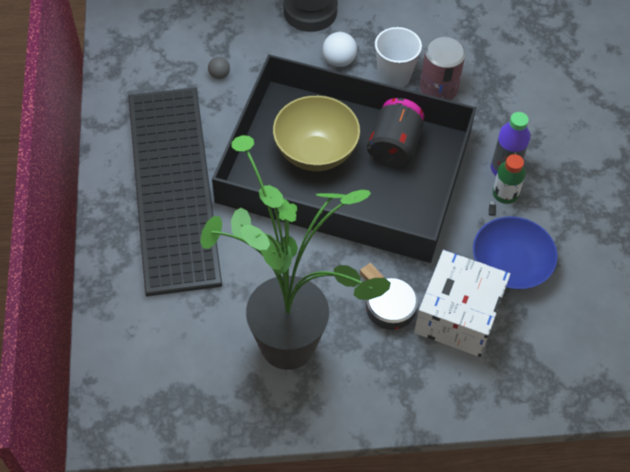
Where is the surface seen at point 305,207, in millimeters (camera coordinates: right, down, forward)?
(-17, -49, 1804)

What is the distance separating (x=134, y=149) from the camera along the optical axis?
192.8 cm

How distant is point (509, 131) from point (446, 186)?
0.158 metres

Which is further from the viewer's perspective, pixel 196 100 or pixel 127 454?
pixel 196 100

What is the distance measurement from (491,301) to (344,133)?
1.468ft

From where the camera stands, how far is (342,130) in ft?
6.380

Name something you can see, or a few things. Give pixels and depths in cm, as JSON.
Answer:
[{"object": "bottle", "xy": [511, 140], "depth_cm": 183.3}, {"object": "can", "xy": [442, 68], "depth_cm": 192.6}]

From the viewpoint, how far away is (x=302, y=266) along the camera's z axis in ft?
5.971

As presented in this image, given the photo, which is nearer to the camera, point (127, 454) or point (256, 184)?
point (127, 454)

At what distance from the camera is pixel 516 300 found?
70.52 inches

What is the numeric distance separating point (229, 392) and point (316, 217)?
1.190ft

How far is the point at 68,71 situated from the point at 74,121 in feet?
0.355

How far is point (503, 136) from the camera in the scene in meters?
1.841

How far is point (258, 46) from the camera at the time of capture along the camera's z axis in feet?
6.834

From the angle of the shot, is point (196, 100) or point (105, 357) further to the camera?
point (196, 100)

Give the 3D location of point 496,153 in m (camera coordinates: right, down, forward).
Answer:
(0.325, -0.147, 1.886)

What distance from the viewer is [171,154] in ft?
6.298

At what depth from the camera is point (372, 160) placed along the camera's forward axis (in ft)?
6.357
